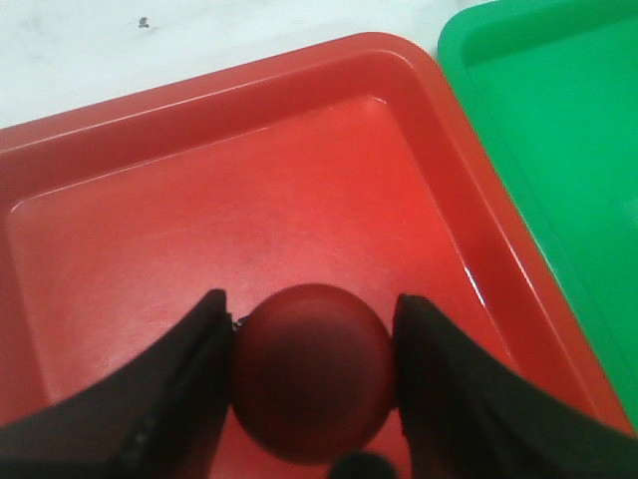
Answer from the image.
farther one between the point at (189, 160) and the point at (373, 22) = point at (373, 22)
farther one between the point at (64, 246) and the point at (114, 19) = point at (114, 19)
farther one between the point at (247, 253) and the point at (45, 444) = point at (247, 253)
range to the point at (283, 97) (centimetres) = 26.8
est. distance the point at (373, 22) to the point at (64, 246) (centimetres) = 22.4
